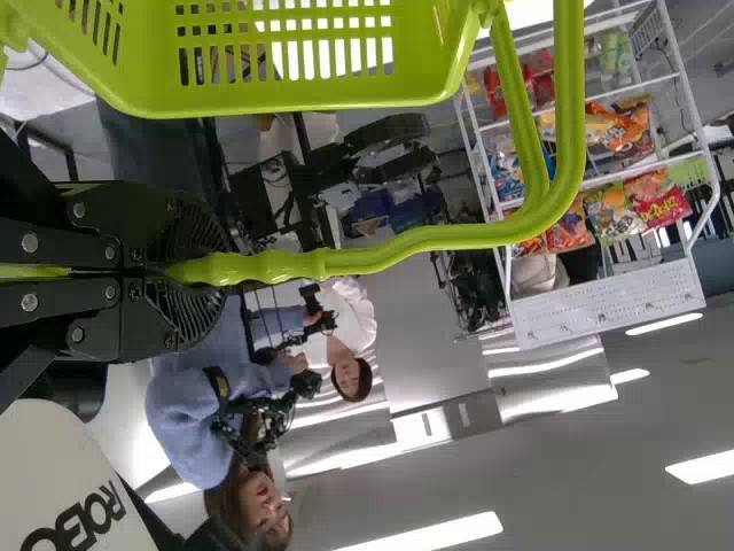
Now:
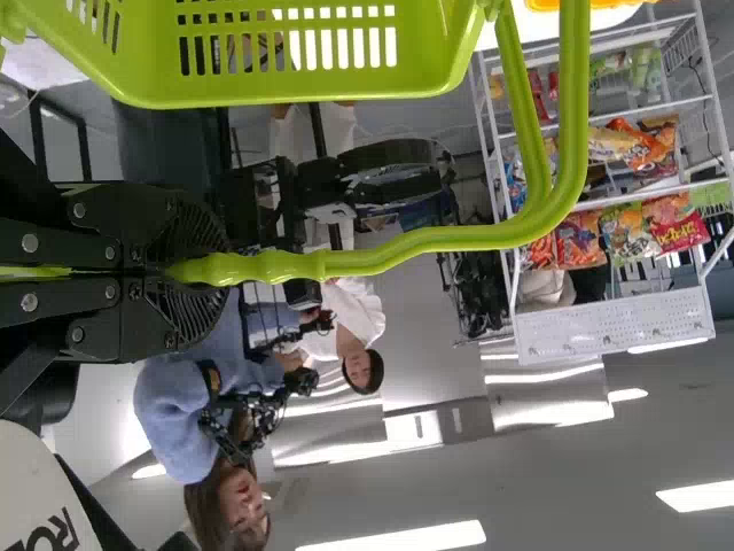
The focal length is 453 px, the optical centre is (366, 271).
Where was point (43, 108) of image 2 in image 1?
[30, 138]
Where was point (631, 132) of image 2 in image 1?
[606, 115]
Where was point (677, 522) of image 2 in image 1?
[686, 494]
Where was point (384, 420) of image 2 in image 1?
[392, 422]
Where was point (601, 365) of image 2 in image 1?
[601, 350]
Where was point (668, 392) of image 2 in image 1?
[668, 369]
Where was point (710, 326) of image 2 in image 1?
[700, 296]
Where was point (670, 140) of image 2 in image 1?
[644, 120]
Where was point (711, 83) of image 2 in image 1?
[678, 62]
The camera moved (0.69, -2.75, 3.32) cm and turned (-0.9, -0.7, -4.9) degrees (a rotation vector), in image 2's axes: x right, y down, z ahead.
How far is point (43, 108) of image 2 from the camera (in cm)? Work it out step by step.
Same point in image 1: (30, 138)
Lens distortion: small
Corrected for the turn = (30, 138) rotated by (0.9, 0.7, 4.9) degrees = (50, 104)
Disparity in x = 50 - 43 = 7 px, too small to triangulate
Depth ≈ 208.1 cm
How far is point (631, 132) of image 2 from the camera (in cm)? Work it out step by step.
Same point in image 1: (606, 115)
Lens distortion: small
Corrected for the turn = (606, 115) rotated by (0.9, 0.7, 4.9) degrees = (627, 128)
Disparity in x = 627 - 631 = -4 px, too small to triangulate
Depth ≈ 150.5 cm
